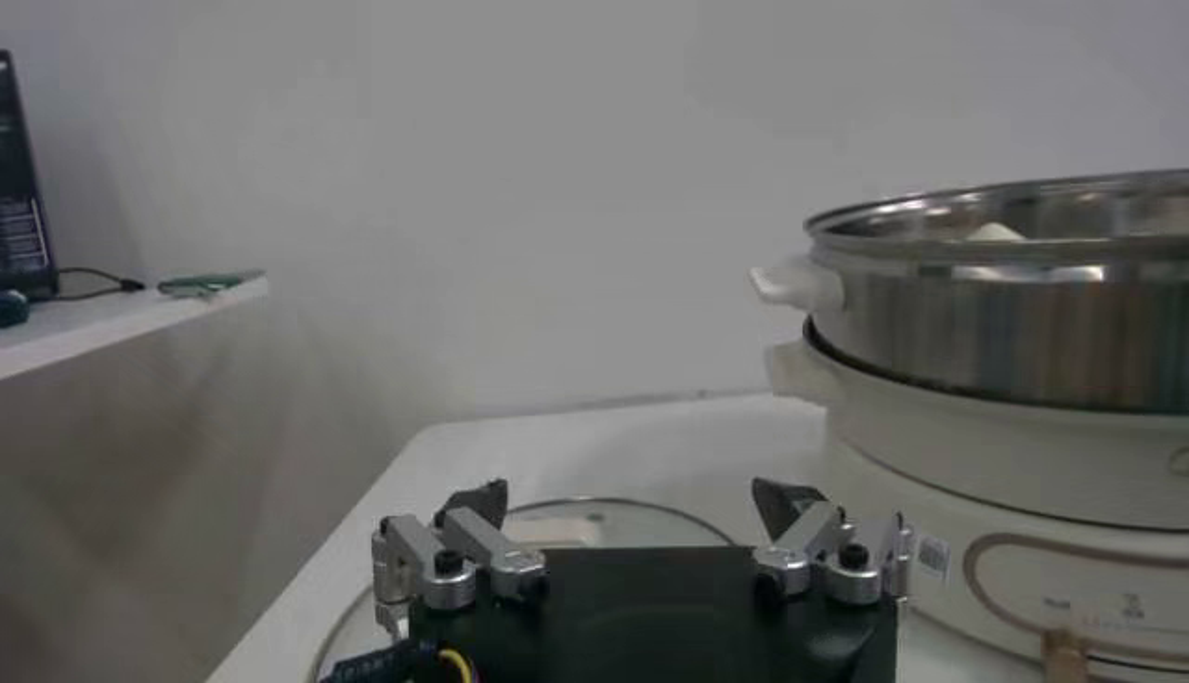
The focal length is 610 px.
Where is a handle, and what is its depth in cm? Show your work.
Position in the image: (803, 284)
Edge pixels: (755, 287), (841, 281)
Size in the image = sqrt((841 - 755)^2 + (287 - 281)^2) = 86 px
Real size: about 4.7 cm
Distance from the camera = focal length * real size / size in the image = 610 * 4.7 / 86 = 33.3 cm
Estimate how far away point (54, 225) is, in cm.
73.8
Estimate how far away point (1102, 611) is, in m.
0.273
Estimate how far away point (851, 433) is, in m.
0.359
